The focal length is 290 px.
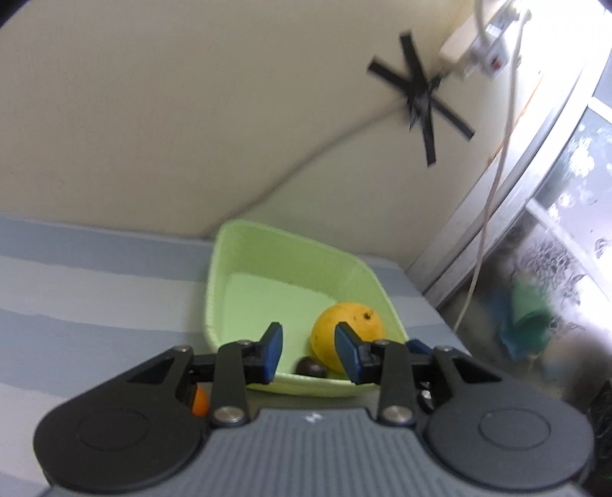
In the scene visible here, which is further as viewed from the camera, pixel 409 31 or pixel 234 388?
pixel 409 31

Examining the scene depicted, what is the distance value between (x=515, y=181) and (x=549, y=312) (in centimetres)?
24.7

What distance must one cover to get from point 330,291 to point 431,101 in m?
0.26

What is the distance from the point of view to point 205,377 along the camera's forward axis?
3.57 inches

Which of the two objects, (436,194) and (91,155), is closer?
(91,155)

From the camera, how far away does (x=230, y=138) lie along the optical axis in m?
0.24

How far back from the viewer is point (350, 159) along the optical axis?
0.31 m

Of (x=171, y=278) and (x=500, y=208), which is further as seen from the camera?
(x=500, y=208)

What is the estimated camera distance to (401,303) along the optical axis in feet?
1.32

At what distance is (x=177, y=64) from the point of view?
0.543ft

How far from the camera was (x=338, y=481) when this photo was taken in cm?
4.0

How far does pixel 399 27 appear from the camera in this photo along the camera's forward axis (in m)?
0.20

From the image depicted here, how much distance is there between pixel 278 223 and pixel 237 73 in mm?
181

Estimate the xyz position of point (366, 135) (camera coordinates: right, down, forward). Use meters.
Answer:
(0.060, -0.144, 0.294)

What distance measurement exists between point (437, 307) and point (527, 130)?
1.315 feet

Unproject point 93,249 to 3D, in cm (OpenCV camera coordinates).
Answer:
(-21.7, -1.4, 22.2)

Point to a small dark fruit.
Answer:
(312,367)

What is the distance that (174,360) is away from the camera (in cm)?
8.5
